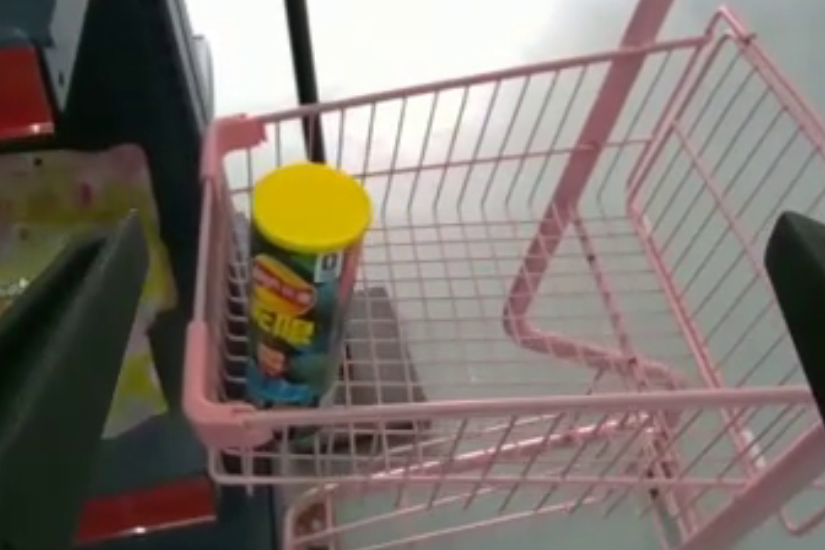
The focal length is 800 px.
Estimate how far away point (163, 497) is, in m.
0.687
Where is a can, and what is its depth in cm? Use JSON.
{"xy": [308, 202], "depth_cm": 45.2}
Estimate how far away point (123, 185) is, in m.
0.687
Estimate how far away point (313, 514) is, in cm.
109.6
